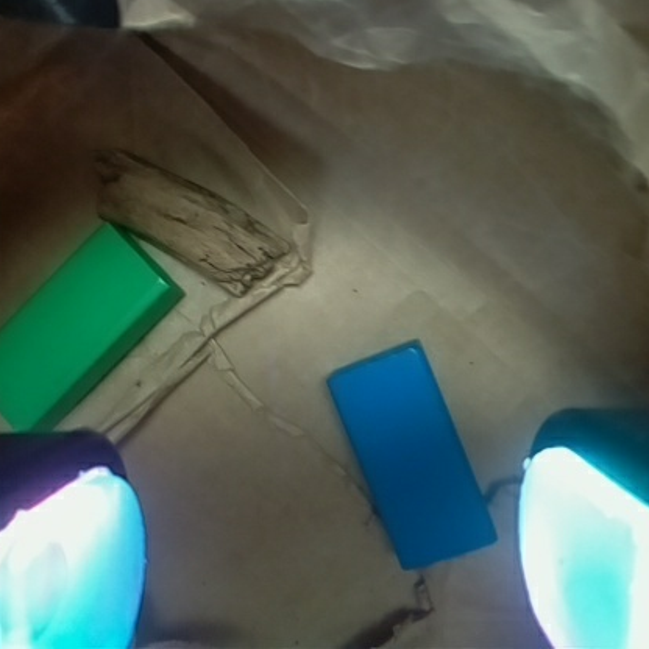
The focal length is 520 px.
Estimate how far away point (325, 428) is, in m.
0.165
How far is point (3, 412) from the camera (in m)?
0.148
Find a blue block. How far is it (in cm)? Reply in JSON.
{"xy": [431, 507], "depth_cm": 15.0}
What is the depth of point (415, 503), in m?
0.150
